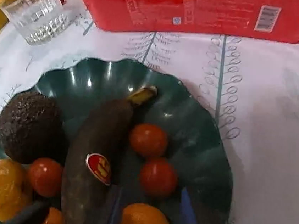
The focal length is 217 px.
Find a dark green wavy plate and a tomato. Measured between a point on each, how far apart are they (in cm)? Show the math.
Dark green wavy plate: at (208, 139), depth: about 15.6 cm
Tomato: at (158, 177), depth: about 14.4 cm
Gap across the image: about 4.5 cm
Depth gap = 15.6 - 14.4 = 1.2 cm
Straight-line distance = sqrt(gap across the image^2 + depth gap^2) = sqrt(4.5^2 + 1.2^2) = 4.7 cm
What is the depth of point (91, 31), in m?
0.262
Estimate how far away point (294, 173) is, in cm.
15.6
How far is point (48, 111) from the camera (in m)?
0.156
